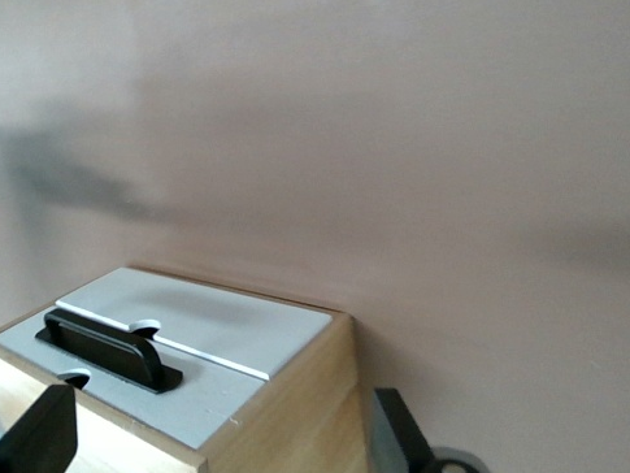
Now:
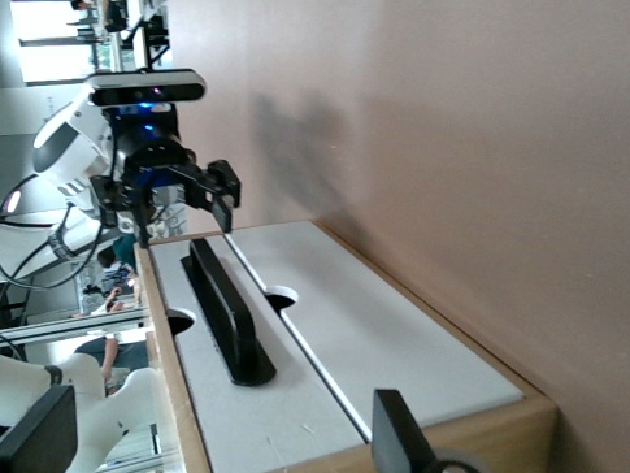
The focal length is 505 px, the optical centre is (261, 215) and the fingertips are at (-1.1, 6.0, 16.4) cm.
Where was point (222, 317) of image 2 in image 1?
[119, 355]
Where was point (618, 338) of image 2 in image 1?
[369, 260]
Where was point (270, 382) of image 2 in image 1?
[183, 381]
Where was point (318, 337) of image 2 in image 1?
[194, 340]
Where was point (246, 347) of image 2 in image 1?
[154, 365]
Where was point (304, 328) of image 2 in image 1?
[180, 339]
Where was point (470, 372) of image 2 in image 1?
[298, 318]
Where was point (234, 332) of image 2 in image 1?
[141, 357]
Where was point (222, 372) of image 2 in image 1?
[143, 392]
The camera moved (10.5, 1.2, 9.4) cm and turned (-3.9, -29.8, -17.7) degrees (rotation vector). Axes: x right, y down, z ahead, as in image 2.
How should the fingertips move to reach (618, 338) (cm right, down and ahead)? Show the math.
In image 1: (369, 260)
Lens distortion: too large to triangulate
Depth ≈ 23.8 cm
Right of the camera ≈ 17.1 cm
Down from the camera ≈ 5.9 cm
Offset = (right, down, depth) - fingertips = (17.1, 5.9, 23.8) - (-1.1, 6.0, 16.4) = (18.2, -0.1, 7.4) cm
Between the fingers? no
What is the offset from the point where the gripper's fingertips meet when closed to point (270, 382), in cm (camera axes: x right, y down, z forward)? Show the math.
In image 1: (183, 381)
Lens distortion: small
Corrected for the turn = (183, 381) rotated by (3.9, 29.8, 17.7) degrees = (405, 358)
Shift in x = 405 - 270 = 135 px
Pixels from centre = 405 - 261 = 144 px
Depth = (focal length · move right - pixels from centre · move ahead) / shift = (505 · 10.5 - 144 · 9.4) / 135 = (5302.5 - 1353.6) / 135 = 3948.9 / 135 = 29.3 cm
Right of the camera = (x - centre x) · depth / focal length = (270 - 261) · 29.3 / 505 = 0.5 cm
Down from the camera = (y - centre y) · depth / focal length = (382 - 215) · 29.3 / 505 = 9.7 cm
Offset = (right, down, depth) - fingertips = (0.5, 9.7, 29.3) - (-1.1, 6.0, 16.4) = (1.6, 3.7, 12.9) cm
Between the fingers? no
